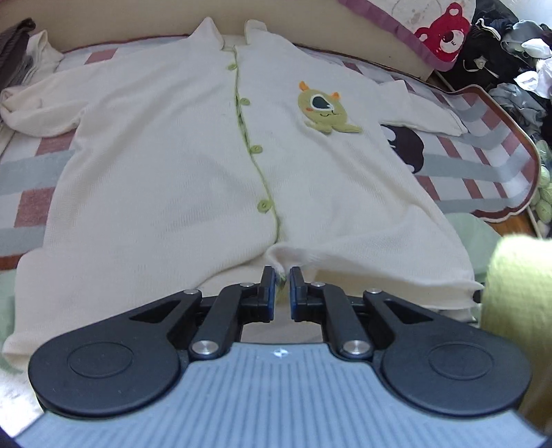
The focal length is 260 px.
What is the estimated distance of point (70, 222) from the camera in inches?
8.06

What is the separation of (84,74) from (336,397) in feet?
1.74

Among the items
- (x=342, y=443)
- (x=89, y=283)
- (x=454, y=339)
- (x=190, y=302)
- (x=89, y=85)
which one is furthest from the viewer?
(x=89, y=85)

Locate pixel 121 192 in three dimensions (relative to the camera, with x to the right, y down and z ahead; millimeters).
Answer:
(-169, -38, 236)

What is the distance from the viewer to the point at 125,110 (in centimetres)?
27.9

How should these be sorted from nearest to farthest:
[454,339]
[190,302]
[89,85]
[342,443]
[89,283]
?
1. [342,443]
2. [454,339]
3. [190,302]
4. [89,283]
5. [89,85]

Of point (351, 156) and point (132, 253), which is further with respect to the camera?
point (351, 156)

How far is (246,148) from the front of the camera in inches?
11.50

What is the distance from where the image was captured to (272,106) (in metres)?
0.35

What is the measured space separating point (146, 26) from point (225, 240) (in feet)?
2.04

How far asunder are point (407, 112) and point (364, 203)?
34.9cm

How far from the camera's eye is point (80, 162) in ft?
0.74

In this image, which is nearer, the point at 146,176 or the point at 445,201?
the point at 146,176

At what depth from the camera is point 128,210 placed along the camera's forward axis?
0.23 metres

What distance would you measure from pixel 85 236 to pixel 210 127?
0.20 meters

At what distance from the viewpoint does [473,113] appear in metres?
0.56

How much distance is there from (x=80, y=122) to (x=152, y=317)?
1.110 feet

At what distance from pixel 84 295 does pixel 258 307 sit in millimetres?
192

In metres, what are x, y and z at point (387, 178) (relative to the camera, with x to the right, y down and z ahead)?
(0.143, -0.066, 0.317)

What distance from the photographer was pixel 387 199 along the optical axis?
0.31m

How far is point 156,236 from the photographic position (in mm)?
221

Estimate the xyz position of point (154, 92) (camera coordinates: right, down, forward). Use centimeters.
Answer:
(-18.2, -19.6, 30.2)

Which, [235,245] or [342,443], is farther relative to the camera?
[235,245]
